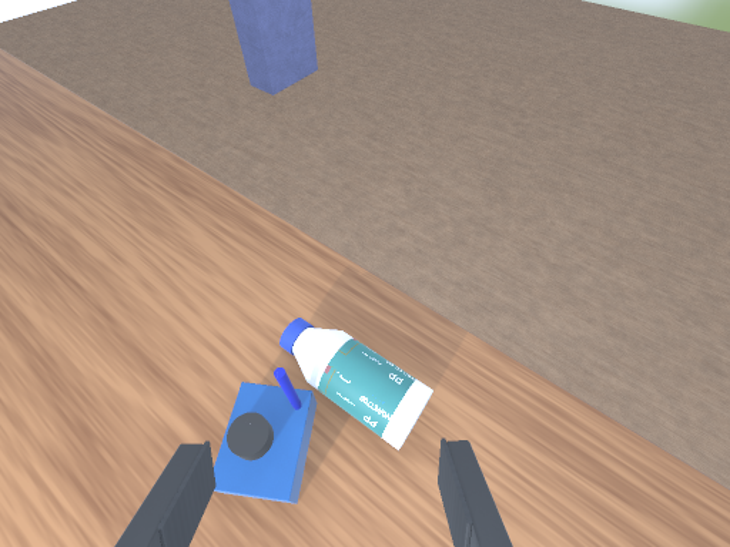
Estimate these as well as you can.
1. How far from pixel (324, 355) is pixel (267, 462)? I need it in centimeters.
8.1cm
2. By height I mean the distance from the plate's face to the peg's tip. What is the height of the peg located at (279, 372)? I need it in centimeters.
6.9cm
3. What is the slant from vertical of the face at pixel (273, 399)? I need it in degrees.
90 degrees
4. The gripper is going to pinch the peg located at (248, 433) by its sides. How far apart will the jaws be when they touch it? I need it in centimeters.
2.8cm
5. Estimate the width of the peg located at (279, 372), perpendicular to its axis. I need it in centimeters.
0.7cm
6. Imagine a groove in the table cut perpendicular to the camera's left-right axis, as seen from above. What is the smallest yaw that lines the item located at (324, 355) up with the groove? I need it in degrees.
55 degrees
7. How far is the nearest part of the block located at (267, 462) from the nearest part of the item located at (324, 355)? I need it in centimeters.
0.5cm
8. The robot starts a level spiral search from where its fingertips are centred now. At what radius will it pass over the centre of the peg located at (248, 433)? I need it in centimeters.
7.4cm
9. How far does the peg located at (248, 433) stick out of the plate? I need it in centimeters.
1.6cm
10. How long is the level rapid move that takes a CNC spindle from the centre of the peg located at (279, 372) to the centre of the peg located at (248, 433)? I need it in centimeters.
3.6cm
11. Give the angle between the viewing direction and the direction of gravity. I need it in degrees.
36 degrees
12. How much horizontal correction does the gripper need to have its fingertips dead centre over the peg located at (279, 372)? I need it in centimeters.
6.8cm
